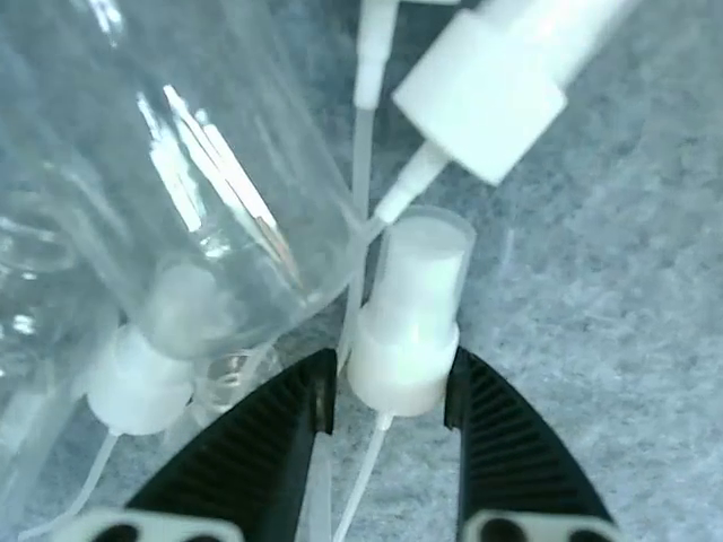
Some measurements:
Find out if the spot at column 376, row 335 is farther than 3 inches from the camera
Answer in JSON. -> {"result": true}
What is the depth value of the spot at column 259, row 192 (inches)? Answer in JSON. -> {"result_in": 4.0}
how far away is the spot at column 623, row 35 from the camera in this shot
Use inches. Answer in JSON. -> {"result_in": 3.4}
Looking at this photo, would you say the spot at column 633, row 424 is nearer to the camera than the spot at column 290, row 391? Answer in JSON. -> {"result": false}
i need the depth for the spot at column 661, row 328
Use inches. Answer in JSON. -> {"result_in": 4.6}
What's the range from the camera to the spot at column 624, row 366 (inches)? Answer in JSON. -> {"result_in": 4.9}
